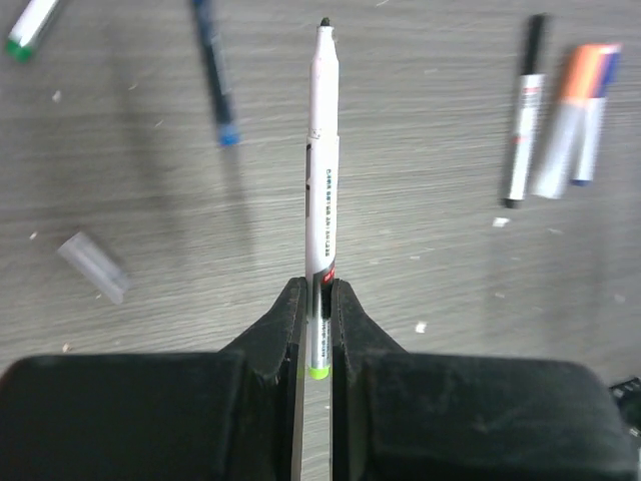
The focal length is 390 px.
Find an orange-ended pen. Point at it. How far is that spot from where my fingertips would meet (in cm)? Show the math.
Where the fingertips would meet: at (314, 286), depth ≈ 14.9 cm
Orange-ended pen: at (584, 72), depth ≈ 29.6 cm
Forward = object depth - fingertip depth = 29.6 - 14.9 = 14.7 cm
Right of the fingertips ≈ 20.3 cm
Down from the fingertips ≈ -14.6 cm
Straight-line distance = √(forward² + right² + down²) = √(14.7² + 20.3² + (-14.6)²) = 29.0 cm
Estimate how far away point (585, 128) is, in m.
0.322
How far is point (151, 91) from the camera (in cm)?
21.1
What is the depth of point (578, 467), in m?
0.029
